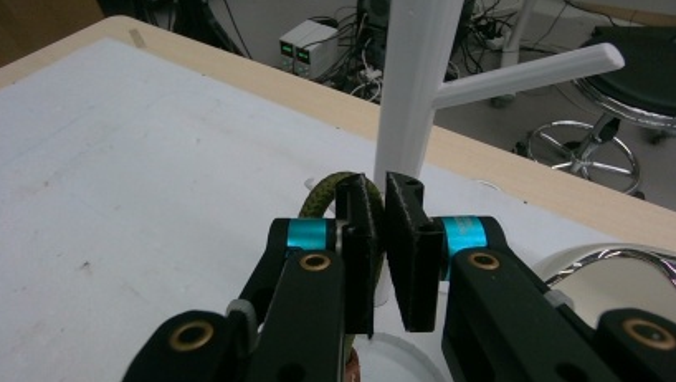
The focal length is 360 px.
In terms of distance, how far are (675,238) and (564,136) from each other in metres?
1.073

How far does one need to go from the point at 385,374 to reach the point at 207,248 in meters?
0.170

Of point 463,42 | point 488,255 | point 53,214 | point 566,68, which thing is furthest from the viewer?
point 463,42

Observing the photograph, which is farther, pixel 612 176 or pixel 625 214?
pixel 612 176

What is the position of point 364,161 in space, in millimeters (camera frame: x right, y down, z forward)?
(26, -30, 360)

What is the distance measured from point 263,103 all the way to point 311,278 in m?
0.382

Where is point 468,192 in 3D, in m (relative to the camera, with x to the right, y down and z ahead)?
(0.121, 0.002, 0.334)

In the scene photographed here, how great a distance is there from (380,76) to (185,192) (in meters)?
1.276

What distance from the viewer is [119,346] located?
0.818 ft

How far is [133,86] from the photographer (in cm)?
44.1

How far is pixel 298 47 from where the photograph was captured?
4.606 feet

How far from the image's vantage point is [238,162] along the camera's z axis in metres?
0.359

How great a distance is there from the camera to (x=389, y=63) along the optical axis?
0.383ft

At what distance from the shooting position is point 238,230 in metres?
0.309

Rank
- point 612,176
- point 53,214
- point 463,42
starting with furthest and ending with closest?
point 463,42 > point 612,176 > point 53,214

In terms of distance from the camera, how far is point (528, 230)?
0.308 meters

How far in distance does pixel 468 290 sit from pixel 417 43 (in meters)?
0.073

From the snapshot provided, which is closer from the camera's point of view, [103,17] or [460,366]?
[460,366]

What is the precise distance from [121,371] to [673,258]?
1.055 feet

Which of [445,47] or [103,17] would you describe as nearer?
[445,47]

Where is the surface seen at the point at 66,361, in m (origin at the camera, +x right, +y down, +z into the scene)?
(-0.185, 0.116, 0.243)

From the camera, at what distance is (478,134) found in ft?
4.260

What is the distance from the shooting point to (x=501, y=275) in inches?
2.54
